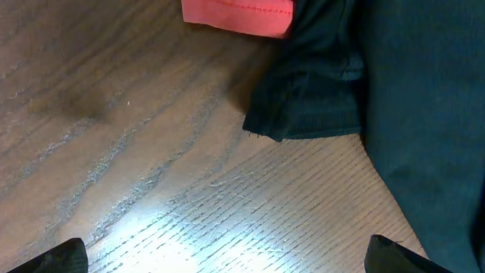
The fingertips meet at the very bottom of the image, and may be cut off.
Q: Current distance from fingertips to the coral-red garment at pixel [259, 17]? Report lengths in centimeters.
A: 11.5cm
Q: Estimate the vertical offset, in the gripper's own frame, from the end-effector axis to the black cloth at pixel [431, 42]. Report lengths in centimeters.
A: 6.4cm up
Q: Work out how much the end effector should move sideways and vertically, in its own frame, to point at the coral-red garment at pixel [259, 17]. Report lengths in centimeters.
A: 1.8cm right; 7.5cm up
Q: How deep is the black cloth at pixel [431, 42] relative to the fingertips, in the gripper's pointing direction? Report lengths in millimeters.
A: 84mm
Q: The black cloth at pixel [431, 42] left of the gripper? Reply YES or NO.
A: NO
